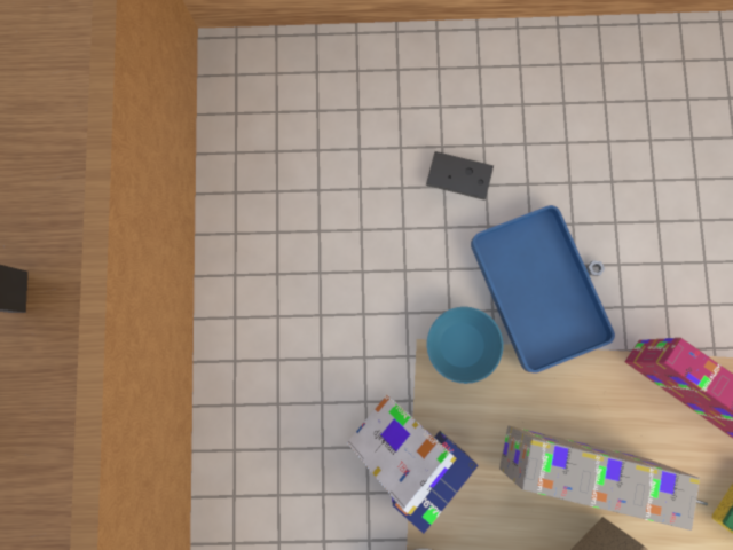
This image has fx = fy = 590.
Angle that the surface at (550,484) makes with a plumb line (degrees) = 90
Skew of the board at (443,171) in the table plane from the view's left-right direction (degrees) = 15
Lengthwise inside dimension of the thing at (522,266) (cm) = 16.0
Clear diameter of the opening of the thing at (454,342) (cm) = 7.9
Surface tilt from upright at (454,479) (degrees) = 90
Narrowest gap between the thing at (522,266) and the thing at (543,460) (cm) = 6.2
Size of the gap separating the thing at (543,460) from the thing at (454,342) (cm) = 5.9
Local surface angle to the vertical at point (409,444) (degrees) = 41
